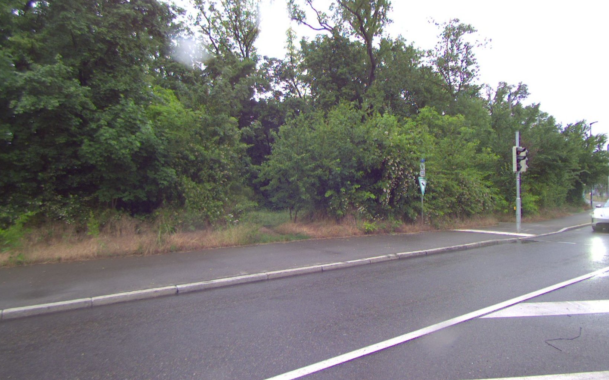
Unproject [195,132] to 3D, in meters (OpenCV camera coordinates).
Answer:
(-3.78, -1.92, 12.70)

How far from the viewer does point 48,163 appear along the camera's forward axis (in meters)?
9.94

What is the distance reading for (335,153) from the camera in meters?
14.3

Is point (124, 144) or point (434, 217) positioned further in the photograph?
point (434, 217)

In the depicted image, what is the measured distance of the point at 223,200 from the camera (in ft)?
41.1

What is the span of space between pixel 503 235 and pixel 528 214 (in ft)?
32.9

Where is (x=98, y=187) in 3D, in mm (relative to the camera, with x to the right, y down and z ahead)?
(-5901, -86, 10463)

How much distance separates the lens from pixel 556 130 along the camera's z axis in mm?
21672

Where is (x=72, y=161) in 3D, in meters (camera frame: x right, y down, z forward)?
(-6.33, -0.75, 9.92)

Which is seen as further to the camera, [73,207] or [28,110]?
[73,207]

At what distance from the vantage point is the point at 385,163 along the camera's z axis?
44.1ft

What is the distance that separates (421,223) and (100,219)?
11.7 m

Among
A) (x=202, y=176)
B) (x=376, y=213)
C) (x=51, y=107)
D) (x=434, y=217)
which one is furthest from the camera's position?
(x=434, y=217)

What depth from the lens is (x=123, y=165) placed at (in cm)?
1019

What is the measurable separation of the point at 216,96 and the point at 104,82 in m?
3.65

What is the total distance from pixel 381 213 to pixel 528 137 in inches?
469

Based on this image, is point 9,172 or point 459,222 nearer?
point 9,172

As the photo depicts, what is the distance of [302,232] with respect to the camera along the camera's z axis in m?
12.5

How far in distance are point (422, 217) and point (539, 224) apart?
5462 millimetres

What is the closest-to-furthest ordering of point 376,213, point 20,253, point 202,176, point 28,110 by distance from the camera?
point 20,253 < point 28,110 < point 202,176 < point 376,213

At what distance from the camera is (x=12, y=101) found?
8319 millimetres

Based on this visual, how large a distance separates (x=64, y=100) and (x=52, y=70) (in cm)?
75

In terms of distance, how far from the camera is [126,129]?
401 inches
